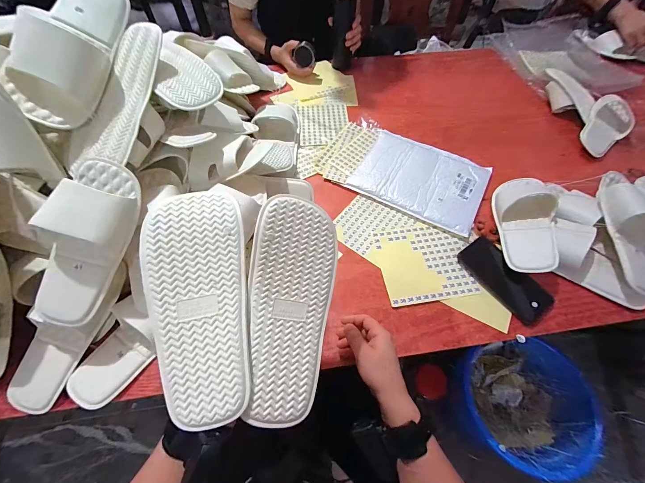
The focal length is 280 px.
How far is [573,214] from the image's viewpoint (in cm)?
55.4

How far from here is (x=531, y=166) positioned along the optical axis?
641 mm

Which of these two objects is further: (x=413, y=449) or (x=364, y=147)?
(x=364, y=147)

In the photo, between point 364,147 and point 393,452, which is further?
point 364,147

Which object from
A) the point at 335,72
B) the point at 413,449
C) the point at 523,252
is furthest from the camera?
the point at 335,72

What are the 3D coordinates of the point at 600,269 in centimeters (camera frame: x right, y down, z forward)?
(50.6, 5.0, 50.6)

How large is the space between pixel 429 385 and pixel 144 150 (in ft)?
2.906

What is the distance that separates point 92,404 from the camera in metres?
0.390

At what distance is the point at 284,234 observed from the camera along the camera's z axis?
307 millimetres

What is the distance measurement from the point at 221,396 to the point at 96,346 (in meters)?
0.314

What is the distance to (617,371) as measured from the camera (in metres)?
0.926

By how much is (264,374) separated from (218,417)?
53 millimetres

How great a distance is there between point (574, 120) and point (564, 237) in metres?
0.414

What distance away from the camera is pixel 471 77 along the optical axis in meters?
0.830

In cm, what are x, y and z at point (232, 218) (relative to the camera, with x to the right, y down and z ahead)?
(-9.6, -2.4, 29.4)

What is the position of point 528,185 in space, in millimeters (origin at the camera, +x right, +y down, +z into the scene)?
(419, -113, 566)

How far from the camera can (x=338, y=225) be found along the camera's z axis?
1.877 feet

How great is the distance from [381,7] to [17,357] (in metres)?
1.307

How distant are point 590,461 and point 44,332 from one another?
1.013m

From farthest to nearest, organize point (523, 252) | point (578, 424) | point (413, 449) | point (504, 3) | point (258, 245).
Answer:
1. point (504, 3)
2. point (578, 424)
3. point (523, 252)
4. point (413, 449)
5. point (258, 245)

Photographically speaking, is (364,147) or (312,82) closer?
(364,147)

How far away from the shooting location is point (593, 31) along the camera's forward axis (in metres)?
0.953

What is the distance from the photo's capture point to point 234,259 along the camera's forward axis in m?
0.287
